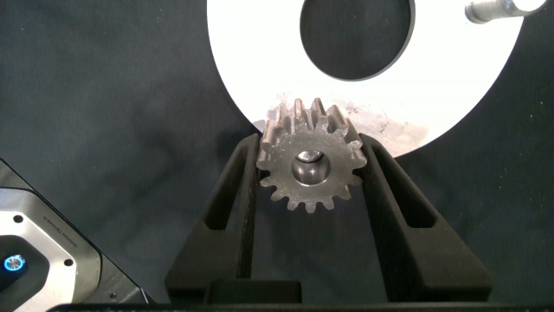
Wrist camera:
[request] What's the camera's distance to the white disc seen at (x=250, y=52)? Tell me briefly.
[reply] Depth: 0.136 m.
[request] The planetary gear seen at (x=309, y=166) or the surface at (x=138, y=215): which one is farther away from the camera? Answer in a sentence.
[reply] The more distant is the surface at (x=138, y=215).
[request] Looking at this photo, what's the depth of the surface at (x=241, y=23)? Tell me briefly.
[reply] 0.131 m from the camera.
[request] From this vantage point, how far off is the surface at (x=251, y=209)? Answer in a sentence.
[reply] Its depth is about 0.090 m.
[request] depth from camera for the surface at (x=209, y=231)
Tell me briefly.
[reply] Somewhere near 0.076 m.
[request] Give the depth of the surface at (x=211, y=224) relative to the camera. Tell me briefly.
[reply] 0.082 m or so.
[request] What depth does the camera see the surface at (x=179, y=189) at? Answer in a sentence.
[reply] It's about 0.180 m away.
